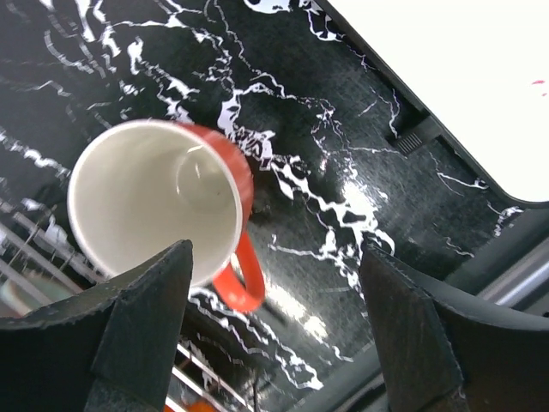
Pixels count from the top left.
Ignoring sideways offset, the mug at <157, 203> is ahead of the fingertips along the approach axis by 6 cm.
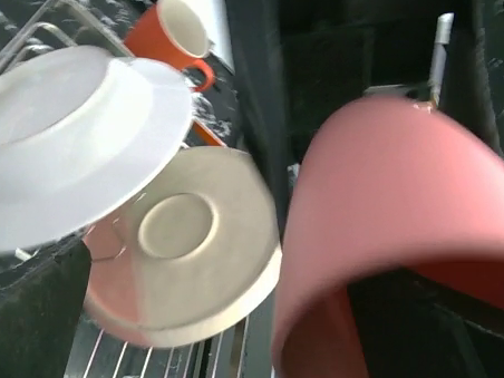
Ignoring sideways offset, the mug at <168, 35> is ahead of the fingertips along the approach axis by 38 cm.
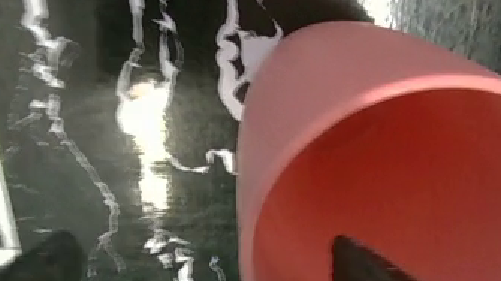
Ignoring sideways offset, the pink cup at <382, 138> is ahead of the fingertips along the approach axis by 7 cm.
